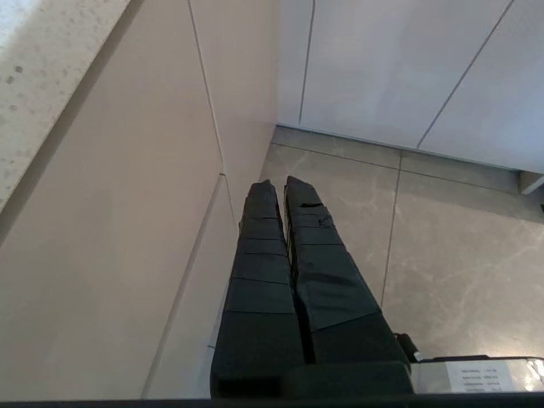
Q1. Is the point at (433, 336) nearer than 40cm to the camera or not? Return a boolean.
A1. false

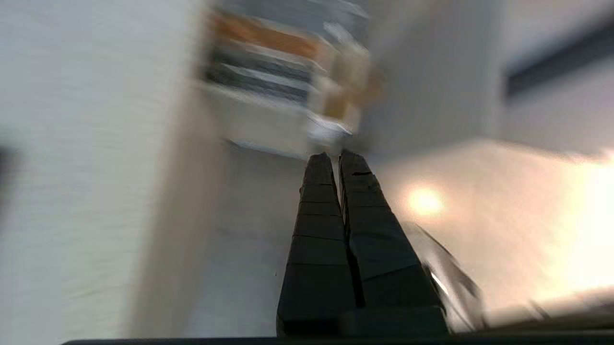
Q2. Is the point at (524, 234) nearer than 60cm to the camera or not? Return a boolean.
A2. false

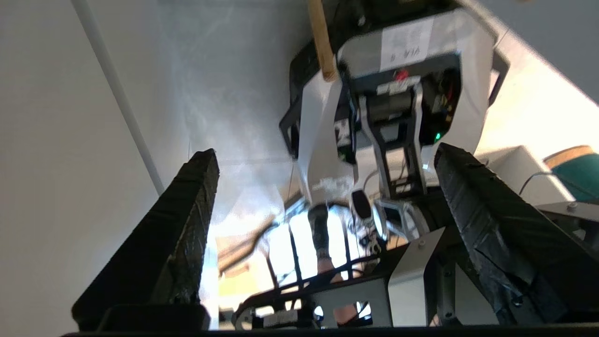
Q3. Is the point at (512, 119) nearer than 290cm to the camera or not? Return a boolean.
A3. true

